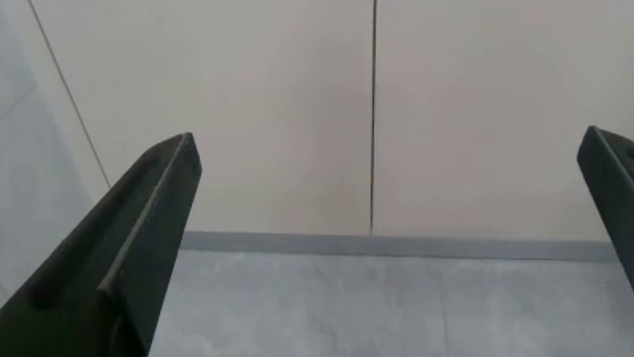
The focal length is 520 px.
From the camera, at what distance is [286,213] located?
82.2 centimetres

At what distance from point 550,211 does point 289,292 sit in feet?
1.530

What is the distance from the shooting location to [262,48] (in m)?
0.621

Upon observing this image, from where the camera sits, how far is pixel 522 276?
911 mm

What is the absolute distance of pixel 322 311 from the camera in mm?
901

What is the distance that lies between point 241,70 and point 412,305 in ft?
1.654

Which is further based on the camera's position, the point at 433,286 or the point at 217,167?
the point at 433,286

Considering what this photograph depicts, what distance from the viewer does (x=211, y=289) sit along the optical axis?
0.953 metres

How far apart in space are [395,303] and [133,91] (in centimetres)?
54.4

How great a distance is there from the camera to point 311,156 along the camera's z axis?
73.4 cm

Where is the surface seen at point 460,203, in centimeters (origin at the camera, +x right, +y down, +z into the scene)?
(21.7, 3.7, 77.1)

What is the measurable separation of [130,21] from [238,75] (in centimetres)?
13.7

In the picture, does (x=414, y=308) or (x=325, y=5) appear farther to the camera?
(x=414, y=308)

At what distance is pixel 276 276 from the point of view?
0.962 meters

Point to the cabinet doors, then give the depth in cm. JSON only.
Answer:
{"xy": [363, 38], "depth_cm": 59.6}

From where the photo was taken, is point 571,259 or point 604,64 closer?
point 604,64

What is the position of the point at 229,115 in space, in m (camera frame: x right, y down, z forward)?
(-0.117, -0.086, 0.697)

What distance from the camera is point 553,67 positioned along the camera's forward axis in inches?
23.39
